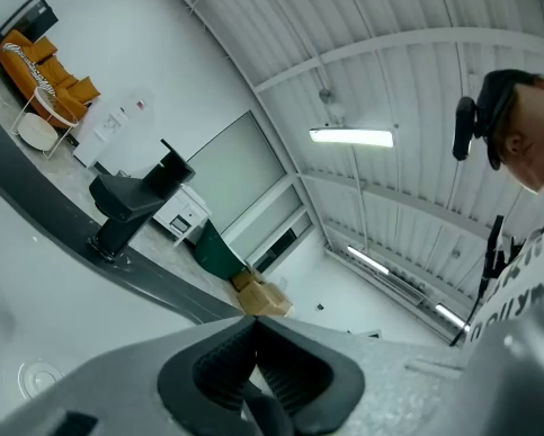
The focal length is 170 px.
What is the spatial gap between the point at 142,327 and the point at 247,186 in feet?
11.420

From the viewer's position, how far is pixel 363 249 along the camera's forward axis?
4085 millimetres

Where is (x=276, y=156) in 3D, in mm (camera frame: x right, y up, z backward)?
(110, 1369, -3695)

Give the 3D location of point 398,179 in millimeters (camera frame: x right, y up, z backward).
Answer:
(1793, 566, -2162)

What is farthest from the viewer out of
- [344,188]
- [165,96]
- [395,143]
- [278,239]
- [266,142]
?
[278,239]

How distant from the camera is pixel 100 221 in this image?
1.219 metres

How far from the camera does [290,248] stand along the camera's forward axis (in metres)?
4.882

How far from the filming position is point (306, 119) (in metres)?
2.675

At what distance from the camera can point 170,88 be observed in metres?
2.062

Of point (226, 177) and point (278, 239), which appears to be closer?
point (226, 177)

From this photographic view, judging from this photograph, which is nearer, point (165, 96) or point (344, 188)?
point (165, 96)

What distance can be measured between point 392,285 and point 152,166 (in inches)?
229.36

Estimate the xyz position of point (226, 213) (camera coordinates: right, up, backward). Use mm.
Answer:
(-942, 102, -3493)

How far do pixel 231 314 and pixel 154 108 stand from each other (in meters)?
3.046

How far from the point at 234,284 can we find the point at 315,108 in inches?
133.30

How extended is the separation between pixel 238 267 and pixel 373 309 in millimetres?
3888

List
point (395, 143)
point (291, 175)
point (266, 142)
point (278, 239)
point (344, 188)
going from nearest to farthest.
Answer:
point (395, 143), point (344, 188), point (266, 142), point (291, 175), point (278, 239)

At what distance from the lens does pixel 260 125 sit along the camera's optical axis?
126.14 inches

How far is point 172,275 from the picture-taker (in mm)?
327

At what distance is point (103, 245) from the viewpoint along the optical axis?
18.0 cm

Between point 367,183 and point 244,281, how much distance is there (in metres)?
2.813

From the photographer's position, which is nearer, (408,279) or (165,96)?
(165,96)

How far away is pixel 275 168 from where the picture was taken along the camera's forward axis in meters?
3.789
